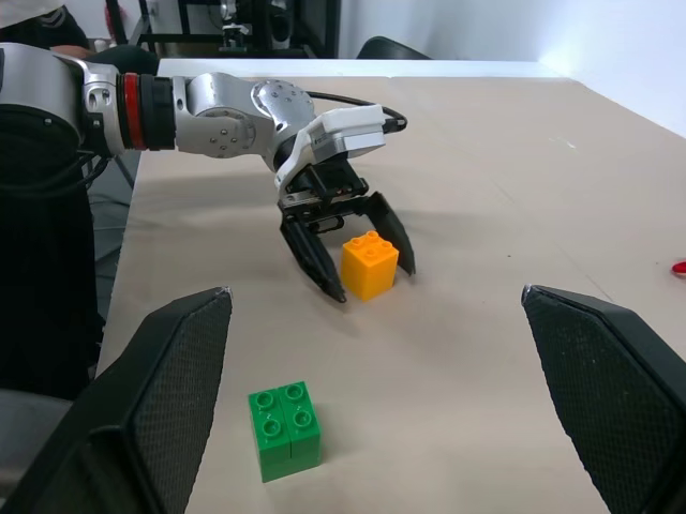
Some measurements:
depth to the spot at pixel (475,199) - 448 millimetres
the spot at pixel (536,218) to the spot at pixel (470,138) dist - 188 millimetres
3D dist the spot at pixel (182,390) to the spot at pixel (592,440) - 73 millimetres
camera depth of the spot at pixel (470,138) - 571 millimetres
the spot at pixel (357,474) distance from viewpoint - 220 millimetres
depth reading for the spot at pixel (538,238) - 403 millimetres
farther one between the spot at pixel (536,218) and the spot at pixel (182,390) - the spot at pixel (536,218)
